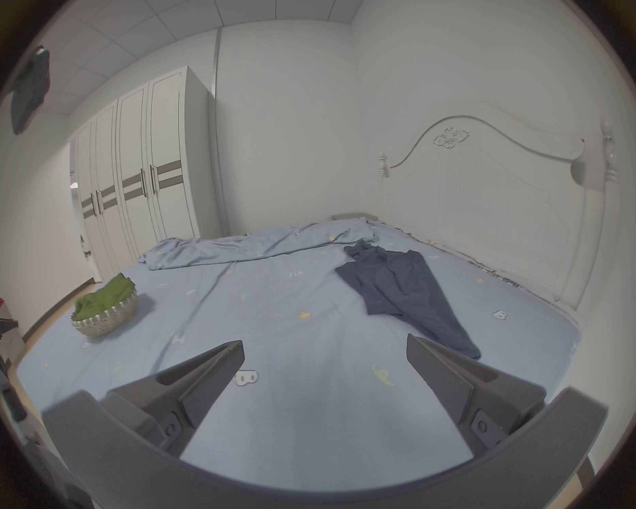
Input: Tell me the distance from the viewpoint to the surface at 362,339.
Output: 33.6 centimetres.
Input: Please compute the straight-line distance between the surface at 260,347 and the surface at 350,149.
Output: 197.2 centimetres.
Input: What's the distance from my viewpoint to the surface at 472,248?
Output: 62.0 centimetres.
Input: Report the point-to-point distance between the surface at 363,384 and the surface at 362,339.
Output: 10.2 centimetres.
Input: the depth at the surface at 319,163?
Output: 172.6 centimetres.
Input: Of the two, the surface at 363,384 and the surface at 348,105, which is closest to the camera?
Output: The surface at 363,384.
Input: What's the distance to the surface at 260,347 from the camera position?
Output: 33.3 centimetres.
